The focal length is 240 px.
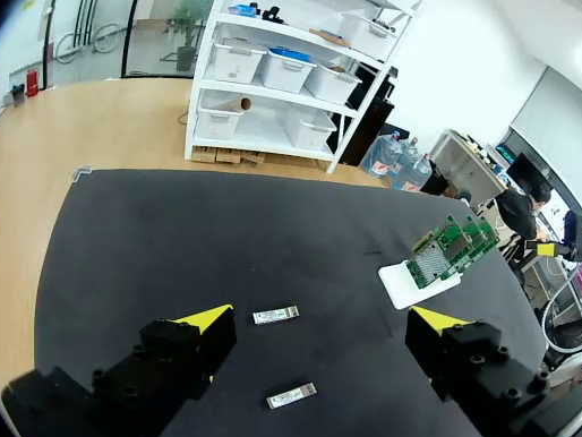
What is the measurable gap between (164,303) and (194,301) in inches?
1.48

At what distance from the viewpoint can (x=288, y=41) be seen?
55.91 inches

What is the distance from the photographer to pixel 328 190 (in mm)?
490

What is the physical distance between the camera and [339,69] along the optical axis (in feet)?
4.46

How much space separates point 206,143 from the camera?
146.8cm

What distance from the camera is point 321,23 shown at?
4.155ft

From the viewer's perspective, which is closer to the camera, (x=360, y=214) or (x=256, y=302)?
(x=256, y=302)

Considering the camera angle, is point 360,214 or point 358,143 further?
point 358,143

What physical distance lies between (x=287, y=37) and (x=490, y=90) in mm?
2524

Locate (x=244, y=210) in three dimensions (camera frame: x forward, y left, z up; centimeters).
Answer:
(38.1, 7.6, 1.4)

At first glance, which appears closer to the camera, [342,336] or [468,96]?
[342,336]

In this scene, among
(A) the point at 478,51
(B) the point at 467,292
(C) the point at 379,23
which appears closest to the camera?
(B) the point at 467,292

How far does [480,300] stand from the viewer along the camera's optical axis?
41.0 cm

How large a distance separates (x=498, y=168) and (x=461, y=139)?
581 mm

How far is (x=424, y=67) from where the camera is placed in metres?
1.73

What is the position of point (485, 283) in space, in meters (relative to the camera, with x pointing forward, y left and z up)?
(0.460, -0.510, -0.175)

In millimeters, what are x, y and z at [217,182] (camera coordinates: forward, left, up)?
(403, 129, 62)

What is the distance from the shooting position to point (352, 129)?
1656 millimetres

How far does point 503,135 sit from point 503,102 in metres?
0.61

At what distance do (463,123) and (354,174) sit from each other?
1.78 metres

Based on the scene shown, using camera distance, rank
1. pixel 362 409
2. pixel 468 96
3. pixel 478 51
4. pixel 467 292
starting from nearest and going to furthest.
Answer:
pixel 362 409, pixel 467 292, pixel 478 51, pixel 468 96

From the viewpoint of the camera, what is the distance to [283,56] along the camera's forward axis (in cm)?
115.6

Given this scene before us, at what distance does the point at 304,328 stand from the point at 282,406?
0.347 ft
